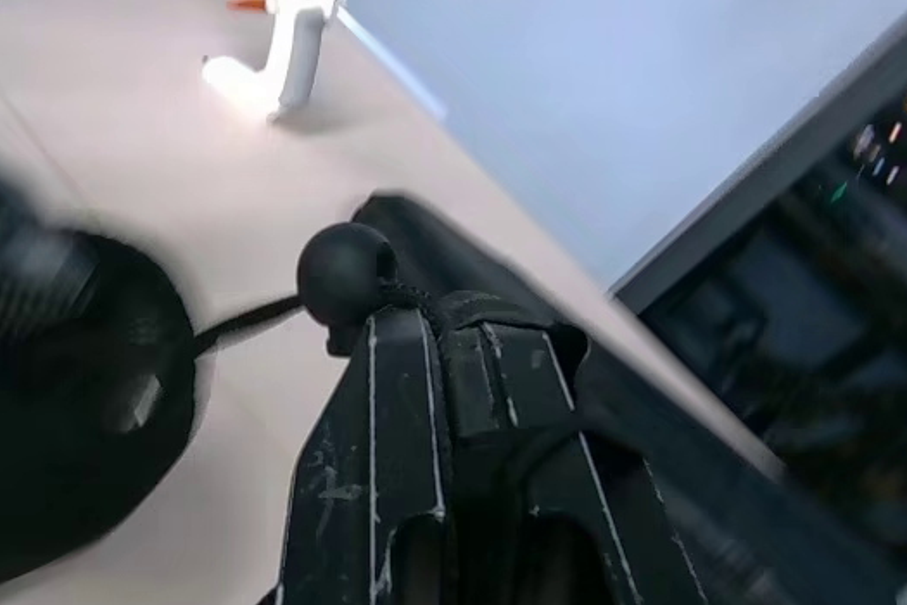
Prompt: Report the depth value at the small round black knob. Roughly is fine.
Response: It's about 10 cm away.

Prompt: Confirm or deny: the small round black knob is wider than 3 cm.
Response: no

